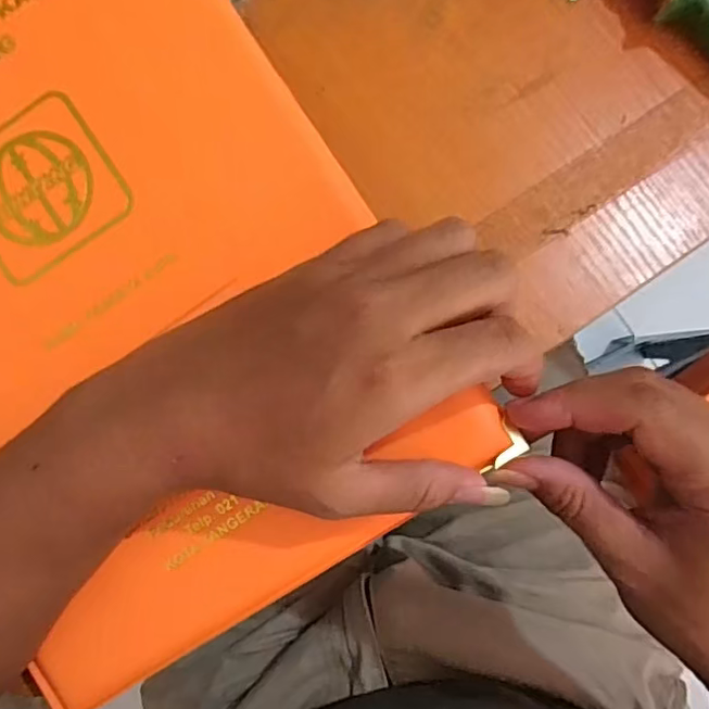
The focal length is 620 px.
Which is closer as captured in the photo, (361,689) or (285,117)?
(285,117)

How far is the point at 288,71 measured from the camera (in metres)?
0.314

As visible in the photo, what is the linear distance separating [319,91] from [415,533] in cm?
31.4

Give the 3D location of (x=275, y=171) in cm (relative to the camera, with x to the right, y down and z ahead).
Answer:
(-3.6, -7.6, 28.6)

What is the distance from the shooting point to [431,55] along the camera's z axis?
0.328 m

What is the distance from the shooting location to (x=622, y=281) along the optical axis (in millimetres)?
320

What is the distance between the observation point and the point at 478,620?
396 mm

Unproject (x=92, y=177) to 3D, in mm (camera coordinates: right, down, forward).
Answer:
(-118, -76, 286)

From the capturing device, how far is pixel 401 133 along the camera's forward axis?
1.035ft

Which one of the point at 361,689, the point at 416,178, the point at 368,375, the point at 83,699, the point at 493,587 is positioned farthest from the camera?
the point at 493,587

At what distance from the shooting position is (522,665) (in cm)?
38.9

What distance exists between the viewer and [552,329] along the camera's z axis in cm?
31.0

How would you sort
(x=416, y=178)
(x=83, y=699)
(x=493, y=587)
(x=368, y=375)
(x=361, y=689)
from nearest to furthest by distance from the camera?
1. (x=368, y=375)
2. (x=83, y=699)
3. (x=416, y=178)
4. (x=361, y=689)
5. (x=493, y=587)

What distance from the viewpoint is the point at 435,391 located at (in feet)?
0.711

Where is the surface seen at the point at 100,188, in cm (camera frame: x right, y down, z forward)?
(-11.5, -7.1, 28.5)

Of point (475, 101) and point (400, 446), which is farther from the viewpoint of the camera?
point (475, 101)

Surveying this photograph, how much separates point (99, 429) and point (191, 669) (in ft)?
0.910

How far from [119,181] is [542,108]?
200mm

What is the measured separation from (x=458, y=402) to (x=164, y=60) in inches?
7.65

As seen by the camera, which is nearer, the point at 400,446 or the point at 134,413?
the point at 134,413

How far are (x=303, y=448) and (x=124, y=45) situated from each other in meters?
0.200

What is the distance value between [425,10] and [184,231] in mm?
160

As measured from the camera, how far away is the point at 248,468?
21.7 cm
